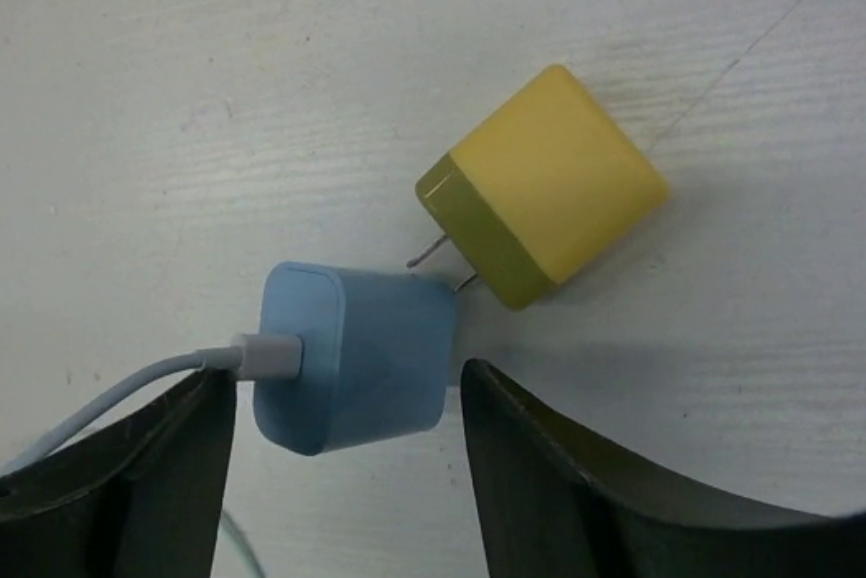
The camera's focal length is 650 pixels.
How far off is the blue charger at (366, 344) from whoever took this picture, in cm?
I'd say 13.5 centimetres.

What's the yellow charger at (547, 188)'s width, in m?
0.043 metres

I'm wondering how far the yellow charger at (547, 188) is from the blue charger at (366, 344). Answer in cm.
5.4 centimetres

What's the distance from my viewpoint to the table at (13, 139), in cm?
About 24.9 centimetres.

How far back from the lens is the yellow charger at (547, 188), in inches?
Depth: 5.7 inches.

